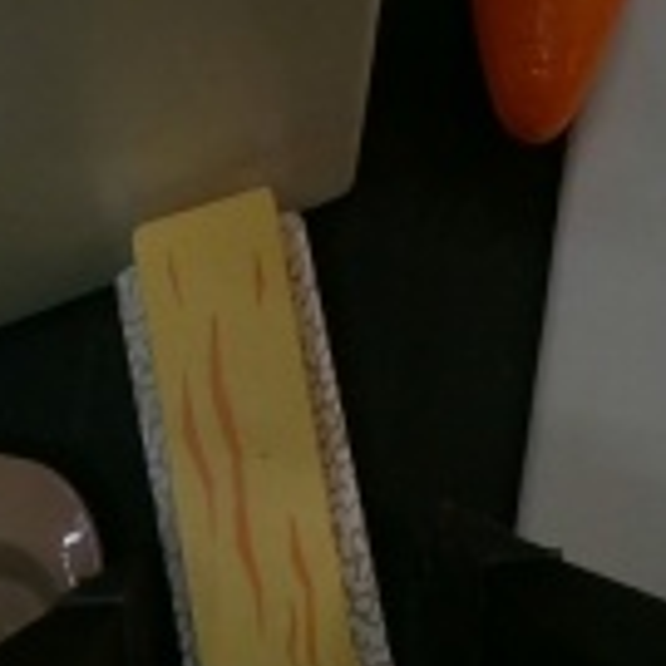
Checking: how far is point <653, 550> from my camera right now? 6.0 inches
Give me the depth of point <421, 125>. 6.4 inches
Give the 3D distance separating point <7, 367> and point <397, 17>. 3.8 inches
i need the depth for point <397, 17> 6.6 inches
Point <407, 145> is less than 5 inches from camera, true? no
